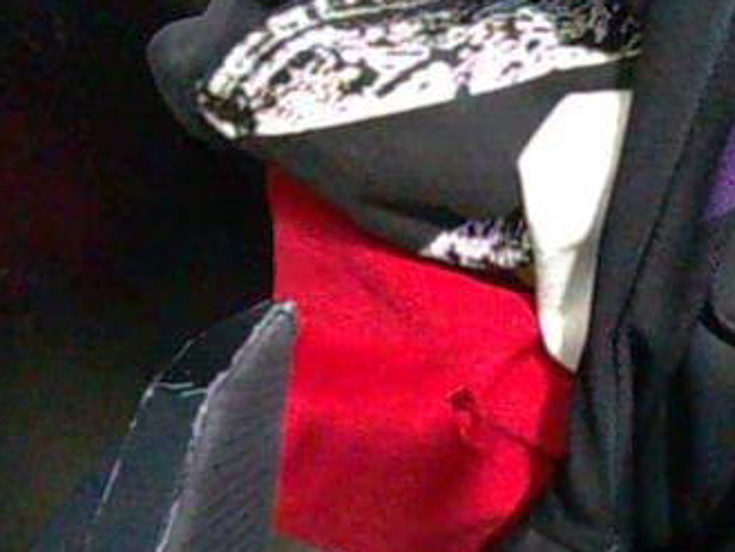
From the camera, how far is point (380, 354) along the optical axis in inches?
7.57

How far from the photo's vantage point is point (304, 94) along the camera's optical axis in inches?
7.13

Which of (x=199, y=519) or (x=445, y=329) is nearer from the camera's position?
(x=199, y=519)

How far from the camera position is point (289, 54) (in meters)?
0.183

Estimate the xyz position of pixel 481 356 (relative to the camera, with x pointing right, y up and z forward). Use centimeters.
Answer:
(2.3, -1.6, 18.0)

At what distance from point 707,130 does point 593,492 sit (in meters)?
0.068

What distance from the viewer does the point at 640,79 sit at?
147 millimetres

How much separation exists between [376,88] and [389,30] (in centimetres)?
1.2

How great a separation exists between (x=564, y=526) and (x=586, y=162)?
7.2 cm

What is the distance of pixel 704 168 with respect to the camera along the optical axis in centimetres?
14.0

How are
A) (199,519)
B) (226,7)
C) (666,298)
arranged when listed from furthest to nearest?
(226,7), (666,298), (199,519)

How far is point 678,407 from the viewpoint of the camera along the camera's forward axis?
0.152 m

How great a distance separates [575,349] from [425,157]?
46 millimetres

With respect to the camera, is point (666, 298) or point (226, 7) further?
point (226, 7)

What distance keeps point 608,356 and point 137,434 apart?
3.69 inches

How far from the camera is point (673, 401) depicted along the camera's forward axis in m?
0.152

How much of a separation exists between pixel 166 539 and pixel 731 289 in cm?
10.4

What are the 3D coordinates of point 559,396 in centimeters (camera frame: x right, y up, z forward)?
(3.7, -2.4, 17.4)

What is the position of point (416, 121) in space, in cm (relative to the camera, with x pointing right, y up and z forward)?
(0.9, 2.8, 17.0)

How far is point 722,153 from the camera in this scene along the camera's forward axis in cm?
13.6

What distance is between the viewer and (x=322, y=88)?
17.9 cm

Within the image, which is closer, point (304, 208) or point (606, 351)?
point (606, 351)

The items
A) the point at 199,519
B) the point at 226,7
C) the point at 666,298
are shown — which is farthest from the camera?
the point at 226,7
